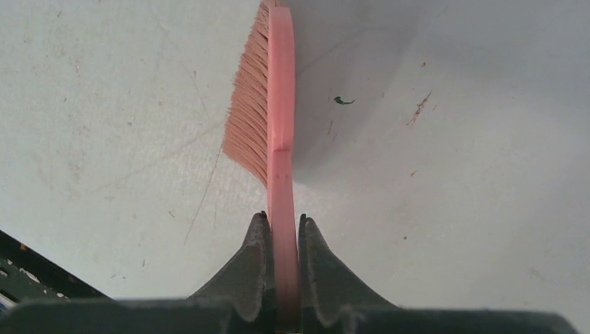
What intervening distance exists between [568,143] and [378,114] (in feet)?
0.344

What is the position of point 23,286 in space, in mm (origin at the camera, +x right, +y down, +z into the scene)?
(-270, 119, 379)

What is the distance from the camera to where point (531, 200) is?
22.7 cm

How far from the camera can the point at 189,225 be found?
30.3 centimetres

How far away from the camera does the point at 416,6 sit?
219 mm

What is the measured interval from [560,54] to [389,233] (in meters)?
0.138

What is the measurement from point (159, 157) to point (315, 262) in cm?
22.5

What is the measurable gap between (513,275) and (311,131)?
156mm

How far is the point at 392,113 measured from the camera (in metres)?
0.237

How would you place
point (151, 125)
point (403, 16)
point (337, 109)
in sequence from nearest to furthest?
point (403, 16), point (337, 109), point (151, 125)

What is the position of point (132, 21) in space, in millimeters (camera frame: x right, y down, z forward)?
(-112, -101, 271)

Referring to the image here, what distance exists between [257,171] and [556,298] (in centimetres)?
20.6

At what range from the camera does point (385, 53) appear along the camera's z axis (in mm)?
230

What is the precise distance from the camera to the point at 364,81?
237 millimetres

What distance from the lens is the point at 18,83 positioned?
31.4 centimetres

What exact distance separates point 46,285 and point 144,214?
0.153m

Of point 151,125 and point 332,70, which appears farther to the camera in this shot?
point 151,125

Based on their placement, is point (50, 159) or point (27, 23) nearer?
point (27, 23)

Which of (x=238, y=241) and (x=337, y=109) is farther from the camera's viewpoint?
(x=238, y=241)

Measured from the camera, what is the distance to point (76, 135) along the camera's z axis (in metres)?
0.312

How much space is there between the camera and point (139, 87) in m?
0.283

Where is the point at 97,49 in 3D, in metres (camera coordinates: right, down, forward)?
(-0.144, -0.086, 0.285)

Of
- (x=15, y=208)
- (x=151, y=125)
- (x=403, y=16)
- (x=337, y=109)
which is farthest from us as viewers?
(x=15, y=208)
